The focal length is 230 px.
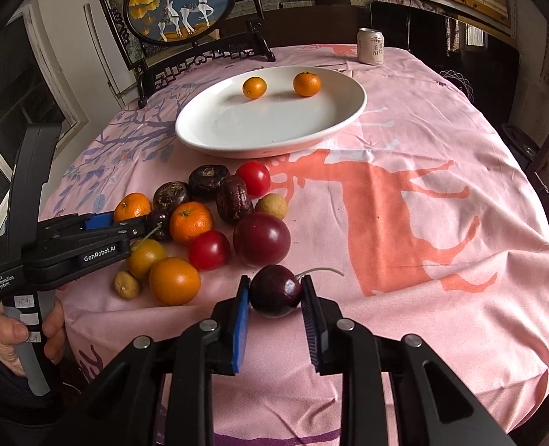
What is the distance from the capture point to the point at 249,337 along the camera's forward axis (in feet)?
0.424

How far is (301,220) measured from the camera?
0.184 meters

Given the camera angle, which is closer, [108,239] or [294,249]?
[108,239]

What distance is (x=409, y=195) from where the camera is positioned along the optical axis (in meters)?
0.176

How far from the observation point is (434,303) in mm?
115

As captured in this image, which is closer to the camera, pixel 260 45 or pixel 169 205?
pixel 169 205

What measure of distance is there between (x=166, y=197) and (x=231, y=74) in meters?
0.415

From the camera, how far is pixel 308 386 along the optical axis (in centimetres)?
10.2

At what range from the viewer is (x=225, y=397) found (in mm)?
100

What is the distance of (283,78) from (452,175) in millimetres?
307

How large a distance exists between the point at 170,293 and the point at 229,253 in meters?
0.054

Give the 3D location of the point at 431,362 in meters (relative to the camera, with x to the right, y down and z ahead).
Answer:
(0.051, 0.045, 0.049)

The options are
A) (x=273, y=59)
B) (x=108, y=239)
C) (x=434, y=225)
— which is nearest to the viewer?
(x=108, y=239)

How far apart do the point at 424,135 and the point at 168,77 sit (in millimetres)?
650

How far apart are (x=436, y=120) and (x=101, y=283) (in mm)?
456

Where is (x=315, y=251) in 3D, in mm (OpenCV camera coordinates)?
(30, 21, 166)

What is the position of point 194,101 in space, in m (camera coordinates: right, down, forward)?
(-0.125, -0.190, 0.303)

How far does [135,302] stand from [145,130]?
13.73 inches

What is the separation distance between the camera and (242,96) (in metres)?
0.332

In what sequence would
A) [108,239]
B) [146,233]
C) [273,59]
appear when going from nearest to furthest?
[108,239], [146,233], [273,59]

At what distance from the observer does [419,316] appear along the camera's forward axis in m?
0.115

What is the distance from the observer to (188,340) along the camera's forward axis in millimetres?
64

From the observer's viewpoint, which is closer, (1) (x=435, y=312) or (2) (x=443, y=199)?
(1) (x=435, y=312)
